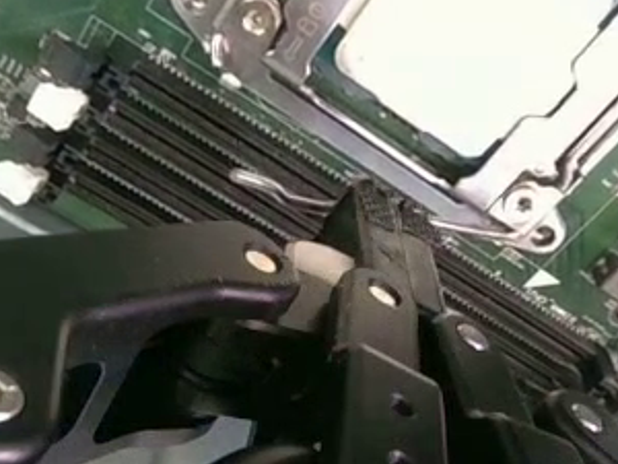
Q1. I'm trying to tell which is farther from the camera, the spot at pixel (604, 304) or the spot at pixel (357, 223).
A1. the spot at pixel (604, 304)

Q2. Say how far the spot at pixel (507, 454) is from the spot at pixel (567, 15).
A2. 3.8 inches

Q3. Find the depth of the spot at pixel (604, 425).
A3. 4.6 inches

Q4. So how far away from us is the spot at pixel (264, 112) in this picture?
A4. 7.0 inches

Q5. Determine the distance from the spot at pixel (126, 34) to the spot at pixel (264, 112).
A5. 1.3 inches

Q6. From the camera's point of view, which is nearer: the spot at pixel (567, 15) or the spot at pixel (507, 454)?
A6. the spot at pixel (507, 454)

